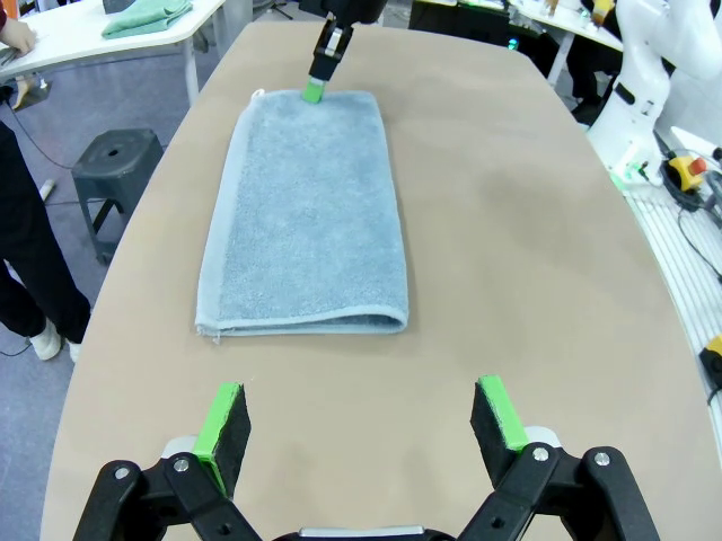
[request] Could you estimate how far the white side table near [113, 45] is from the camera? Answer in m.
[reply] 0.66
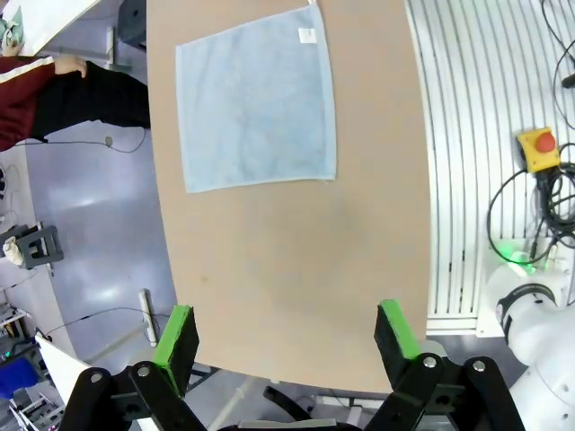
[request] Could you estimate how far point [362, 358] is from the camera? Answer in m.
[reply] 0.64
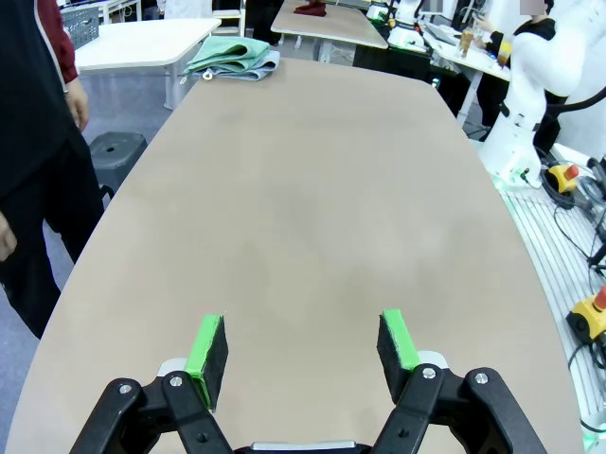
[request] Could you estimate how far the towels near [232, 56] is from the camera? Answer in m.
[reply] 0.72
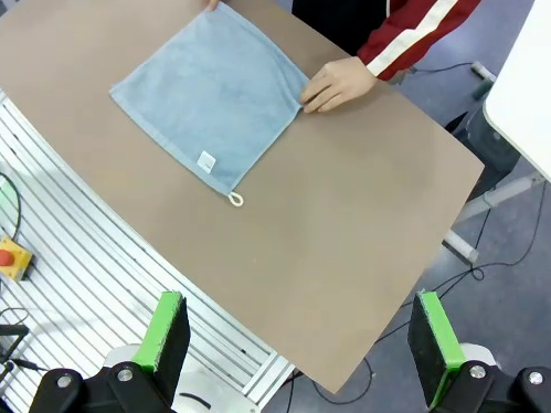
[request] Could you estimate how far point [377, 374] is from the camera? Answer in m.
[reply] 1.54
